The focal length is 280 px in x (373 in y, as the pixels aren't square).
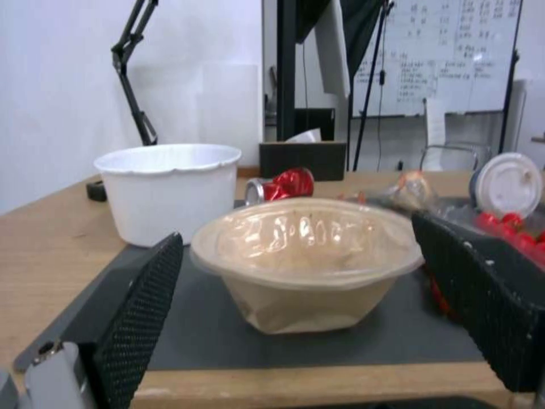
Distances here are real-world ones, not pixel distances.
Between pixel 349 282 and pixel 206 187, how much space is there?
0.844 ft

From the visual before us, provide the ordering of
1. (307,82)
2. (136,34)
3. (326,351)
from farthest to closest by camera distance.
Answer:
(307,82)
(136,34)
(326,351)

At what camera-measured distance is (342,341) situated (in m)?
0.249

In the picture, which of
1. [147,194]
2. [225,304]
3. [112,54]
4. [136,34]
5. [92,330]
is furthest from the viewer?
[112,54]

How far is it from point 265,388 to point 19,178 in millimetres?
966

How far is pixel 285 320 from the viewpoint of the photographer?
237 millimetres

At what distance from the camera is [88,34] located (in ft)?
2.404

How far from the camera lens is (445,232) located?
0.324ft

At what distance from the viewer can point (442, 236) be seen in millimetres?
100

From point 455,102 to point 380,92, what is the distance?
0.733 metres

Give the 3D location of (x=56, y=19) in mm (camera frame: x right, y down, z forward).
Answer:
(-570, -371, 723)

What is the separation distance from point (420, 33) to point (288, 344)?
9.332 feet

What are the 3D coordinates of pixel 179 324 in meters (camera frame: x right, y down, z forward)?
(-0.091, 0.086, 0.269)

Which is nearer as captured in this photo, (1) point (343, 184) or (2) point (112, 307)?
(2) point (112, 307)

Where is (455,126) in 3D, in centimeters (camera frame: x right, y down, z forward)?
(185.1, -60.2, 276.1)

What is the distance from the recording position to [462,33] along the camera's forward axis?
2.451 meters

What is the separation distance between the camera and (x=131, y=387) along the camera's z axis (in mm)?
79

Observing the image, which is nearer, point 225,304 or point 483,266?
point 483,266

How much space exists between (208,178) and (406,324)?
0.277 metres

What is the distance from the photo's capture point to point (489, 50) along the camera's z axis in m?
2.489

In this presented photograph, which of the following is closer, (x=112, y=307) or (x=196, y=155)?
(x=112, y=307)

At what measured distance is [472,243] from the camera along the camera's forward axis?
0.090 metres

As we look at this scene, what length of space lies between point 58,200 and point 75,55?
1.105 feet
